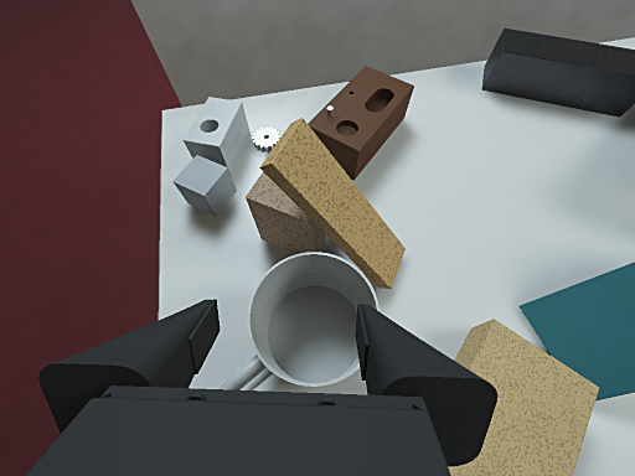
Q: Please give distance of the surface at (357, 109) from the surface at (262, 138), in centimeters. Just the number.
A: 10.8
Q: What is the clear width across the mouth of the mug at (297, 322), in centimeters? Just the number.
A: 7.5
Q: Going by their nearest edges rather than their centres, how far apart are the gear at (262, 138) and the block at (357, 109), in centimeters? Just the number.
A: 3.4
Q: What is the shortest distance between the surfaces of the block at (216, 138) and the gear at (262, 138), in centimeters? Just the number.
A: 0.6
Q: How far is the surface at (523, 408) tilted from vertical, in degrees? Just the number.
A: 90
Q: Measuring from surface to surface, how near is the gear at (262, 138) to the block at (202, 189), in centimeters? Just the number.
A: 5.6
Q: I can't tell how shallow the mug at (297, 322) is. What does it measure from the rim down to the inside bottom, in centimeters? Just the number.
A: 6.3
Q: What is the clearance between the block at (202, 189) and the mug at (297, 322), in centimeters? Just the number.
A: 10.8
